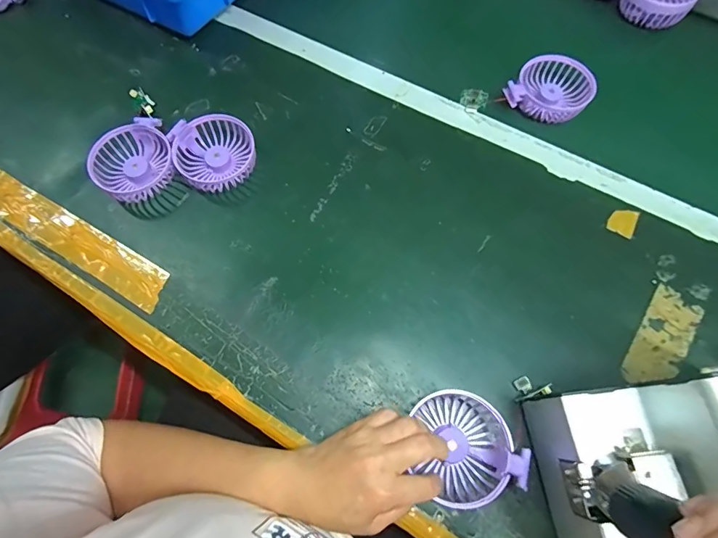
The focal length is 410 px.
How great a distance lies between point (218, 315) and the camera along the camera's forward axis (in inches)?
16.32

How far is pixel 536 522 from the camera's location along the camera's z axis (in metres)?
0.36

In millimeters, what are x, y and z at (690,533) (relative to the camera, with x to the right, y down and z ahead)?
(142, 114, 191)

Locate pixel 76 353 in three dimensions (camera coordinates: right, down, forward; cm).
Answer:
(-70.4, 21.0, 98.4)

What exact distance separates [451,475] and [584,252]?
0.865 feet

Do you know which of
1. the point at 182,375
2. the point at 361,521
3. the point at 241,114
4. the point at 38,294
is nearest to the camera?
the point at 361,521

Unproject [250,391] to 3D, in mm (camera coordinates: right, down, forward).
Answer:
(-104, 117, 389)

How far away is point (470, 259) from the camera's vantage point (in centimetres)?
44.7

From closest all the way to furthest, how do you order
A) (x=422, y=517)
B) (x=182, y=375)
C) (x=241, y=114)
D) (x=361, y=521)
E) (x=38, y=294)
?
(x=361, y=521), (x=422, y=517), (x=182, y=375), (x=241, y=114), (x=38, y=294)

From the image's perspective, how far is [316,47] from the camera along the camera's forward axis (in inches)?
21.90

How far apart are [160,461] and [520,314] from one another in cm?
36.0

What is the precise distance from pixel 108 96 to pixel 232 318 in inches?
13.64

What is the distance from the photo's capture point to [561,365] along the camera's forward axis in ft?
1.32

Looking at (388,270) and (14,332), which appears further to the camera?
(14,332)

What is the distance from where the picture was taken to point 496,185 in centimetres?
47.6

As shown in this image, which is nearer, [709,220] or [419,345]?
[419,345]

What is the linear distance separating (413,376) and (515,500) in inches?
5.18

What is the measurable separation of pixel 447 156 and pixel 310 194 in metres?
0.16

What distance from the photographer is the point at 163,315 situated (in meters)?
0.41

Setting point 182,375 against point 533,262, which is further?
point 533,262

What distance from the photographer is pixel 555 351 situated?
1.347 ft

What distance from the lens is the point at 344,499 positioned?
0.31 m

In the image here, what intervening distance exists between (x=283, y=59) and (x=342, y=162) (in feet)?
0.59
